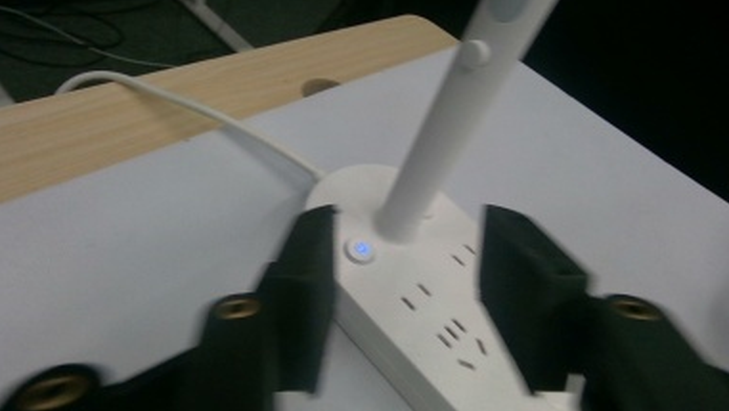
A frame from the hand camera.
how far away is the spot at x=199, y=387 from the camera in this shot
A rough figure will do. 2 in
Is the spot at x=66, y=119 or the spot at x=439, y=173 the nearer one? the spot at x=439, y=173
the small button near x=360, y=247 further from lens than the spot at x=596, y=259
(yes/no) no
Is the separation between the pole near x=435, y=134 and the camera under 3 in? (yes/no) no
